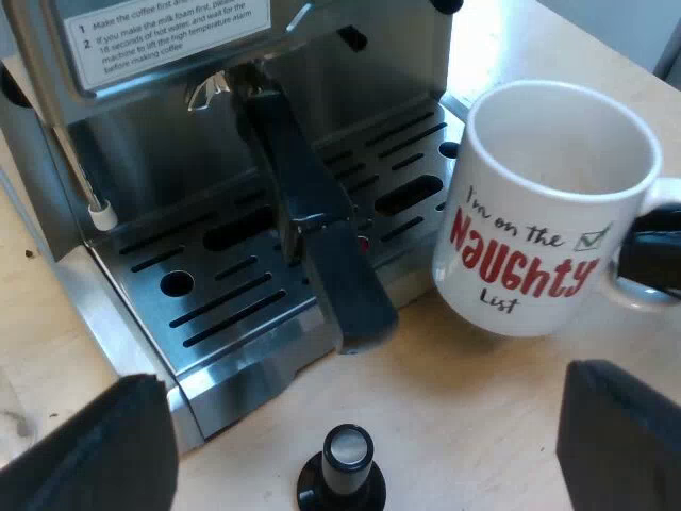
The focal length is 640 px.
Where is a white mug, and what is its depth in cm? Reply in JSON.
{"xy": [543, 213], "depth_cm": 28.0}
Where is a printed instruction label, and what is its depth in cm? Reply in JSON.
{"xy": [170, 37], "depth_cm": 20.7}
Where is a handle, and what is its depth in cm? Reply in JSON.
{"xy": [651, 256], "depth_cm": 29.7}
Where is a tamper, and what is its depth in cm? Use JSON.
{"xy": [343, 468], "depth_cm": 30.5}
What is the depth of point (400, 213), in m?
0.43
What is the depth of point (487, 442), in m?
0.39
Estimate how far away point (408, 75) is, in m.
0.47
